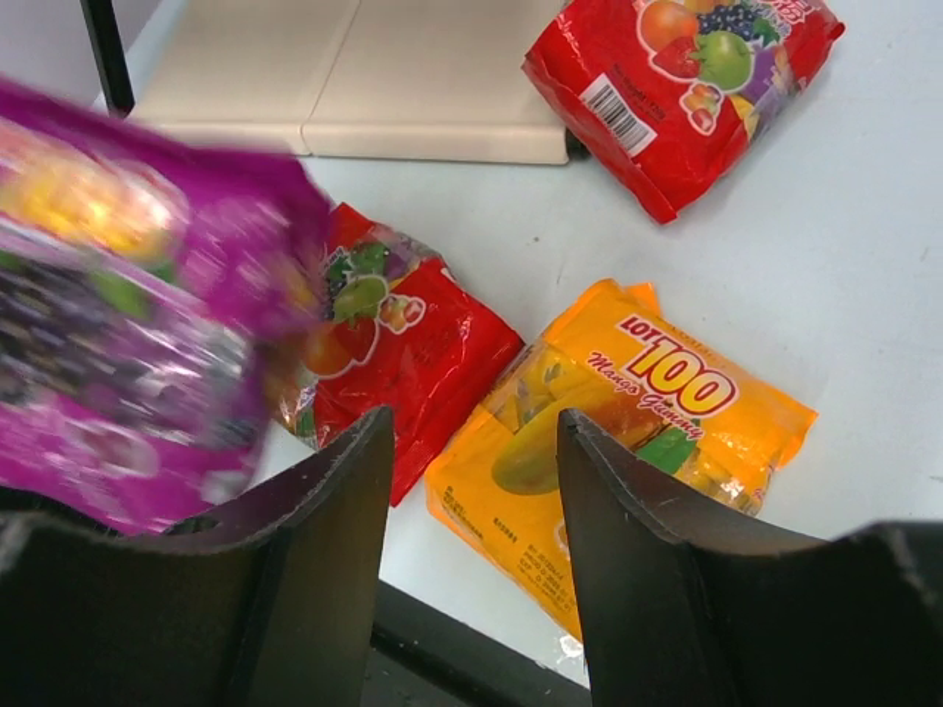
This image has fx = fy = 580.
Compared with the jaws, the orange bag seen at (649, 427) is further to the right in the image.
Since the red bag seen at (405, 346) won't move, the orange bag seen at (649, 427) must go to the left in the image to meet it.
